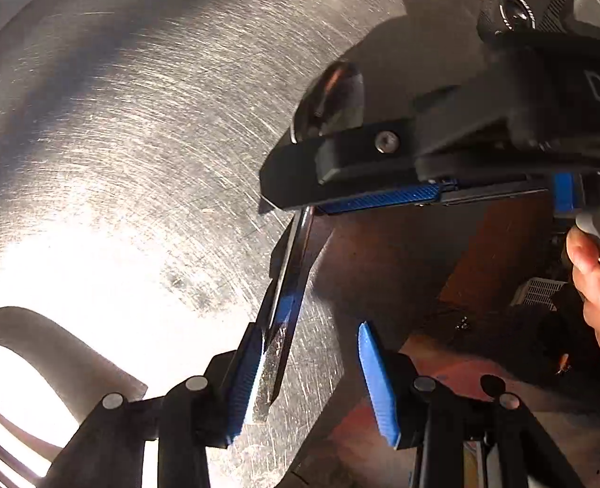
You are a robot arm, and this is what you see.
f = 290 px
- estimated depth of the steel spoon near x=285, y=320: 11.7 cm.
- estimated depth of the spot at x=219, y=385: 7.6 cm.
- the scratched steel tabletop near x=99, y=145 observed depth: 10.7 cm.
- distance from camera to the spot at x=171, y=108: 11.8 cm.
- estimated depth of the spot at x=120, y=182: 11.3 cm.
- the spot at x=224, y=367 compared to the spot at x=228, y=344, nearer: The spot at x=224, y=367.
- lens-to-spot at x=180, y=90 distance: 11.9 cm.
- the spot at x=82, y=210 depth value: 10.6 cm.
